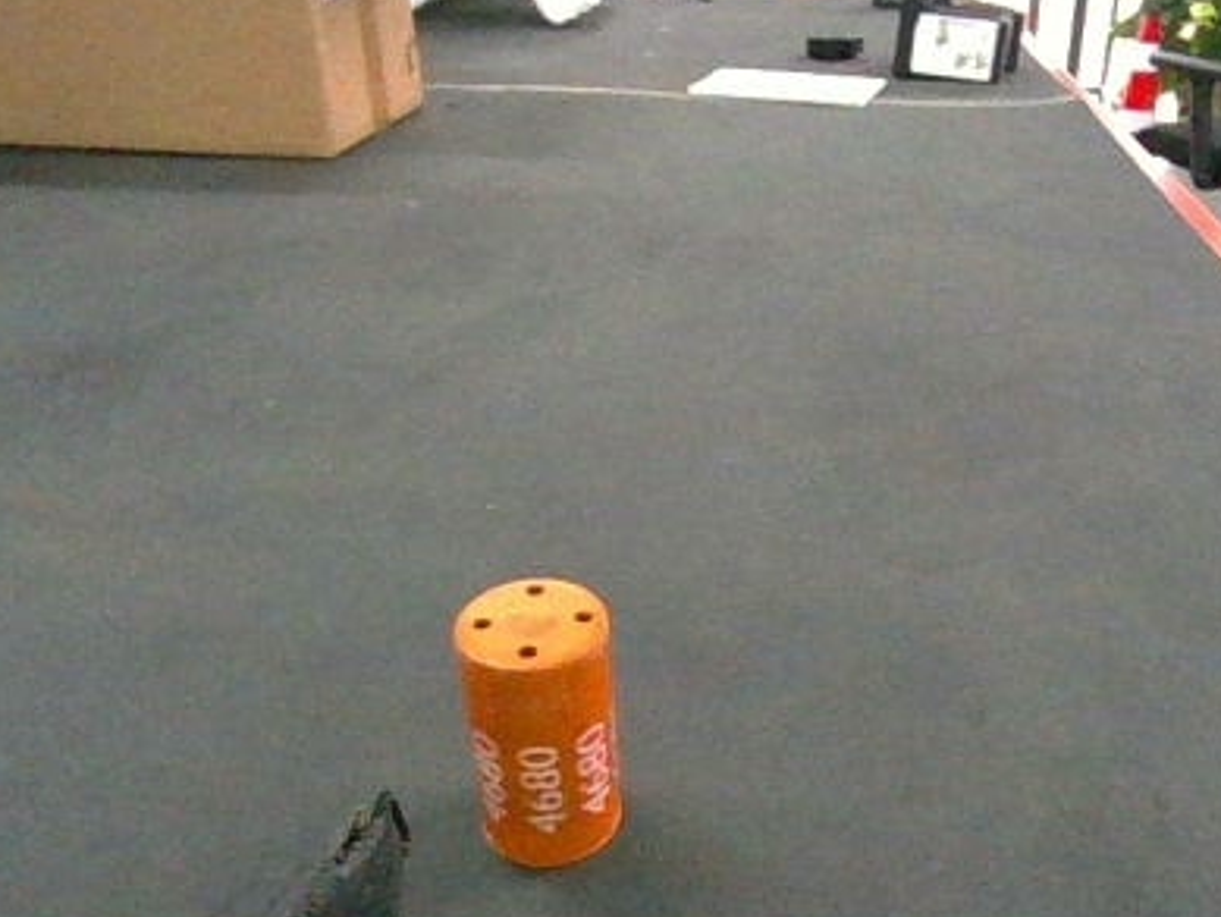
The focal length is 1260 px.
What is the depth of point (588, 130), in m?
1.269
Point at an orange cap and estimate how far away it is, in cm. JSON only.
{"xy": [532, 642], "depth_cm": 36.1}
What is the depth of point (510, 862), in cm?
39.5
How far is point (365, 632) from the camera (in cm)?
50.2
